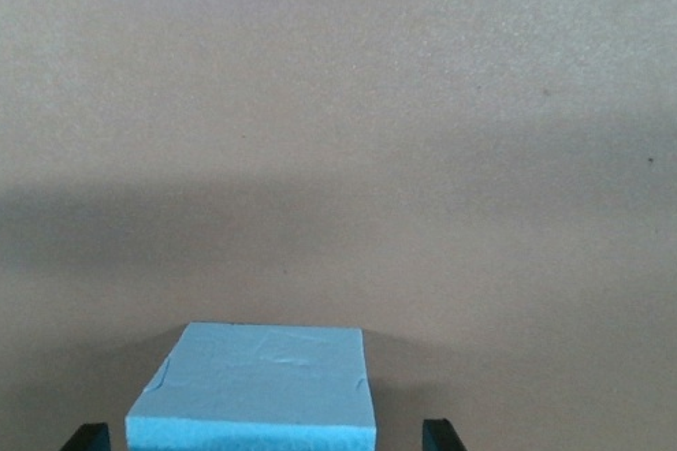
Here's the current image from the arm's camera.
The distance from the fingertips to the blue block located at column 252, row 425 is 4.4 cm.
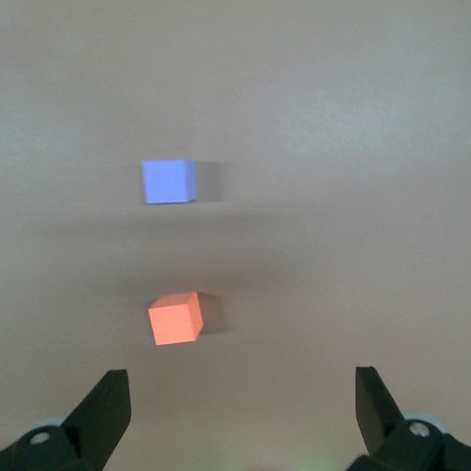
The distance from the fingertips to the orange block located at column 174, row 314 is 44.1 cm.
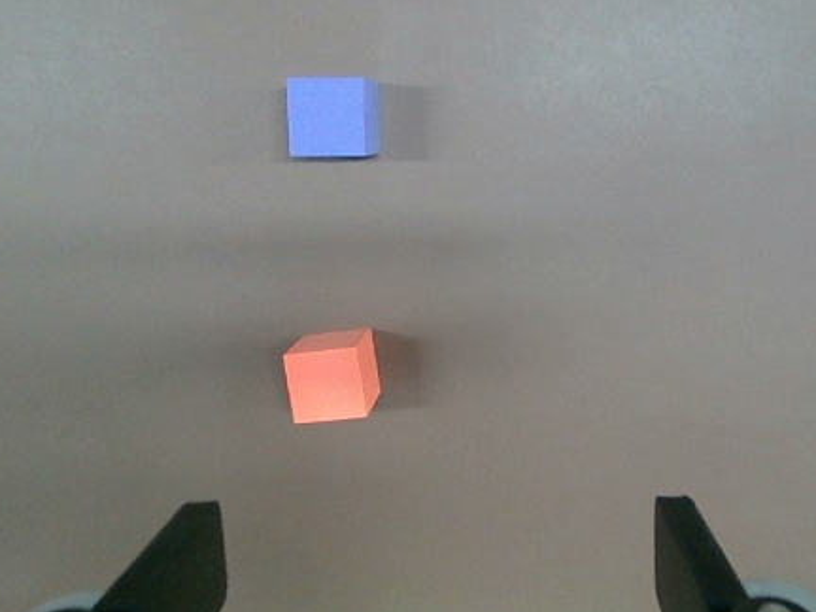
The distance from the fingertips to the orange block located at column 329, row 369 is 44.7 cm.
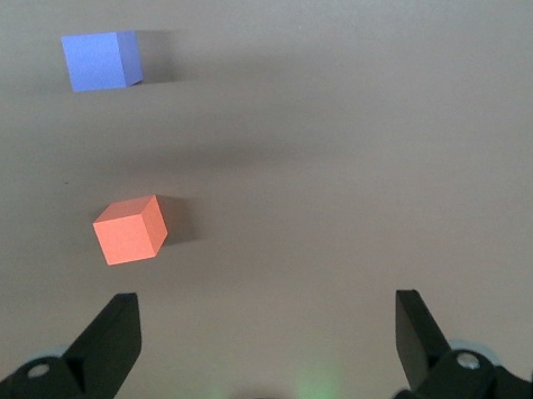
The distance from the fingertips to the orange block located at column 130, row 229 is 41.2 cm.
